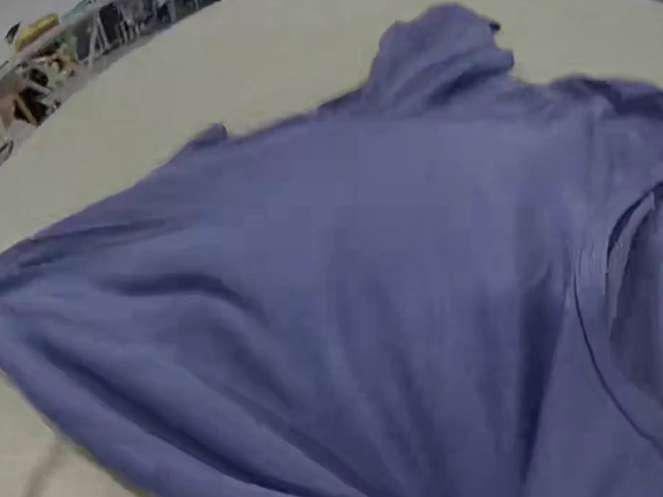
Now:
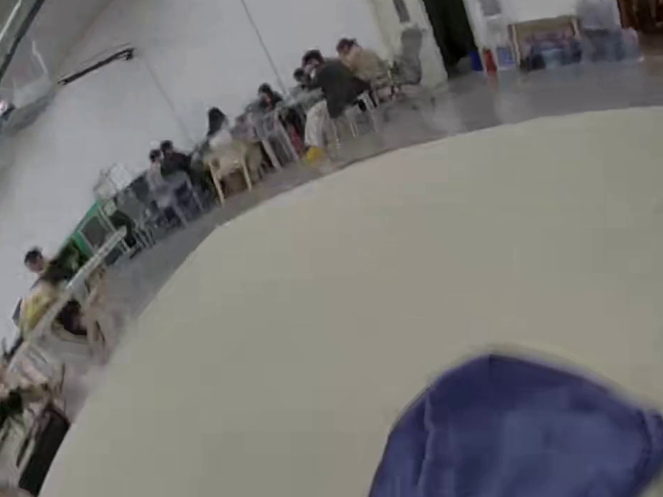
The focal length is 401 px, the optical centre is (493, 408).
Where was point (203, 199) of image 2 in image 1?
[202, 1]
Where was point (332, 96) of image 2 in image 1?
out of view
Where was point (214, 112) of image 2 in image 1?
out of view
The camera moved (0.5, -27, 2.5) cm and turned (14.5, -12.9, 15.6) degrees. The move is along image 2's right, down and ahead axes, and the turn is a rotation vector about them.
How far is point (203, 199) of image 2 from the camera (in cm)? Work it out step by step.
In image 1: (202, 1)
Lens distortion: too large to triangulate
Estimated depth ≈ 416.7 cm
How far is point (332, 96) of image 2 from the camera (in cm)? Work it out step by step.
In image 1: out of view, so can't triangulate
Estimated depth ≈ 319.7 cm
